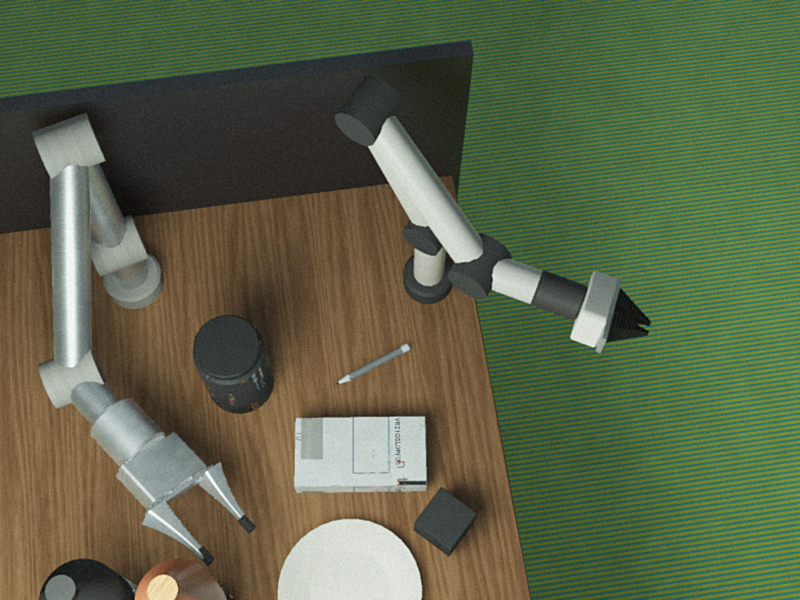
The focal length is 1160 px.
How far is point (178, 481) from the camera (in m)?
1.393
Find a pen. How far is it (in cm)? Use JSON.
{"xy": [375, 363], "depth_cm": 157.1}
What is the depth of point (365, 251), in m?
1.643
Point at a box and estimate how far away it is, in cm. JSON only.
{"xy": [360, 454], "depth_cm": 149.5}
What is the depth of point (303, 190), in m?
1.662
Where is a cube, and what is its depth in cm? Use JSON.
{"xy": [445, 521], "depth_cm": 144.6}
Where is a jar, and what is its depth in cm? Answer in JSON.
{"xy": [233, 364], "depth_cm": 141.8}
